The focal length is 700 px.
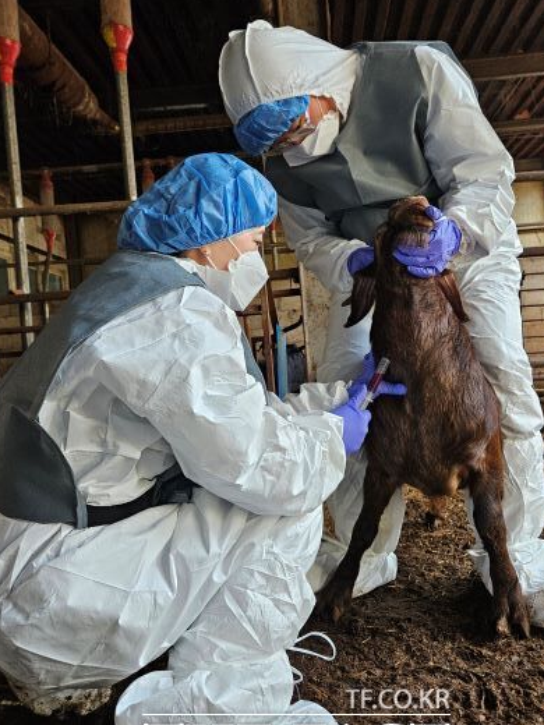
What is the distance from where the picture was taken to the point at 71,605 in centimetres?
152

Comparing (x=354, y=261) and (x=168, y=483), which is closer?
(x=168, y=483)

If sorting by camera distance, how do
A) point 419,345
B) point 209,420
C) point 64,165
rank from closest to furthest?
point 209,420
point 419,345
point 64,165

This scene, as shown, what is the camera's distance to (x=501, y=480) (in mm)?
2296

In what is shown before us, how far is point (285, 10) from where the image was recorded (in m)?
4.97

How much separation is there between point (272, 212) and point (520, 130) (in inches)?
453

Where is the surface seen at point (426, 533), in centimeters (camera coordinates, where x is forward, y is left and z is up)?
(344, -77, -85)

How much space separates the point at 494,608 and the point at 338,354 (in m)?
1.08

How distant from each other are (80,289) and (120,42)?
3.93 metres

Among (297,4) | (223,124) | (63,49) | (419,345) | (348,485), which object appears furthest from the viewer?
(223,124)

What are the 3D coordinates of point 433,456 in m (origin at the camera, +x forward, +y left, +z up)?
(2.28, -0.53, -0.31)

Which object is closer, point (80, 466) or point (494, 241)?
point (80, 466)

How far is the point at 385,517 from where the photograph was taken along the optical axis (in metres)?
2.63

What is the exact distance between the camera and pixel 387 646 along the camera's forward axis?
2.17 metres

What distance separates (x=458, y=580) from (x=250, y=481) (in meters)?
1.44

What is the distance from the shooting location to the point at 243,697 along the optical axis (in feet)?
5.12

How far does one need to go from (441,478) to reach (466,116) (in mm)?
1290

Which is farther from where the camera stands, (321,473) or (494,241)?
(494,241)

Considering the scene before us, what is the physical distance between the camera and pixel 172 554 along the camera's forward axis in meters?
1.64

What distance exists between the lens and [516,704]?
1752 mm

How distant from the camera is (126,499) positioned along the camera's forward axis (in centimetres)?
173

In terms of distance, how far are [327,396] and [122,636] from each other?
0.94 metres

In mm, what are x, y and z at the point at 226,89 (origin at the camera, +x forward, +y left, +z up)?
(2575, 168, 1015)
